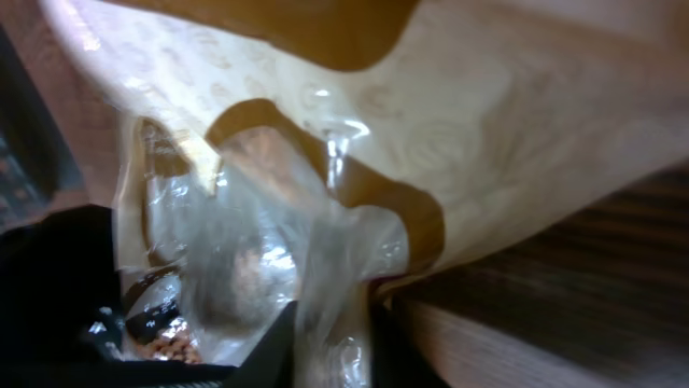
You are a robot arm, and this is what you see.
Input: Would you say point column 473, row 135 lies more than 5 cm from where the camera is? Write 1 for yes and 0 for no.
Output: 1
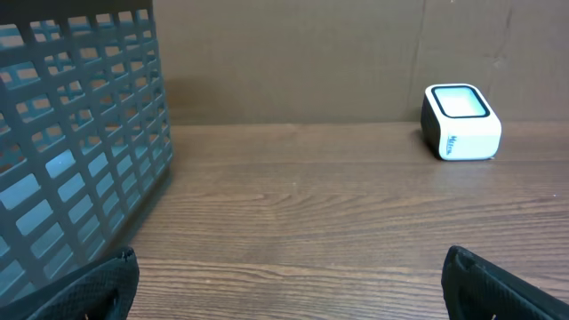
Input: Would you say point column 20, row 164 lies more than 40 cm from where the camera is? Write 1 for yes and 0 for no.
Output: 0
